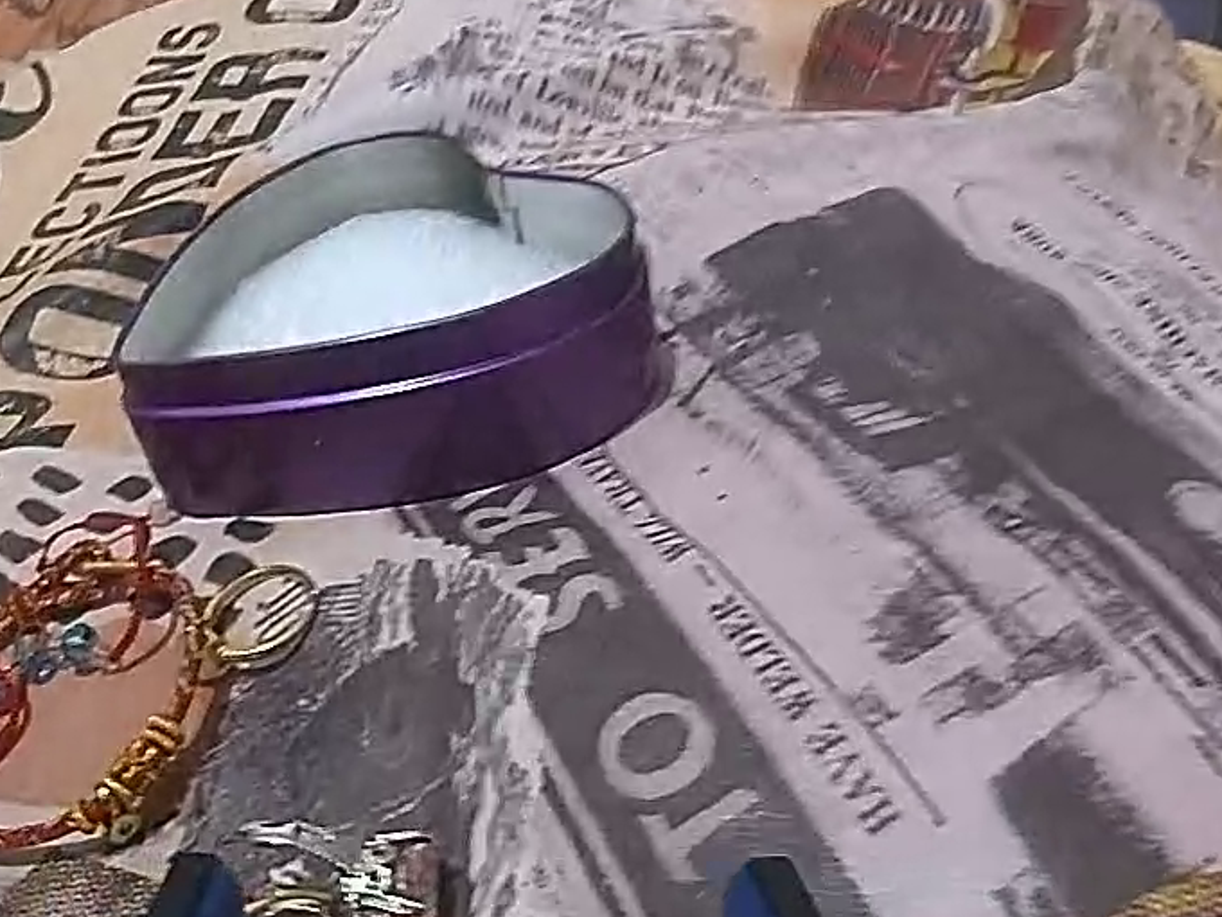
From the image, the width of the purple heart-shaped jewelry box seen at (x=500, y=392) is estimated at 9.7cm.
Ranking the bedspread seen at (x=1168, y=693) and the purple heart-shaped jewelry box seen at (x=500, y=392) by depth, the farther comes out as the purple heart-shaped jewelry box.
